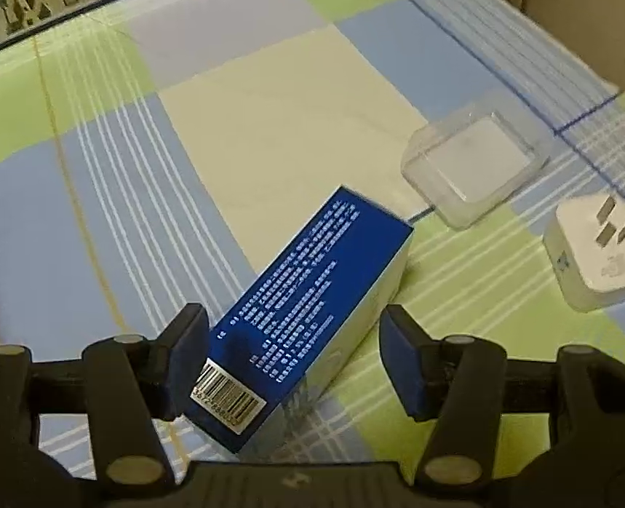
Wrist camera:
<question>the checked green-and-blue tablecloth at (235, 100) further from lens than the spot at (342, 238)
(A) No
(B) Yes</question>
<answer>(B) Yes</answer>
